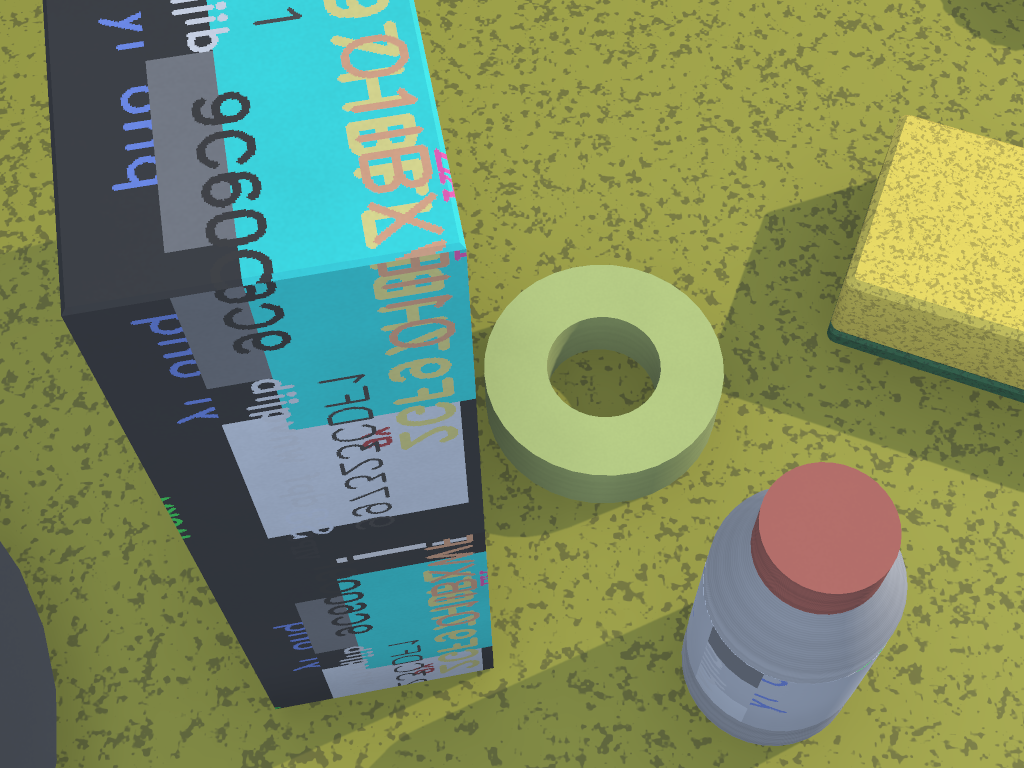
the box at x=282, y=319/the bottle at x=795, y=604 farther from lens: the bottle
the surface at x=219, y=89 depth: 0.230 meters
the box at x=282, y=319 distance from the bottle at x=795, y=604: 0.146 meters
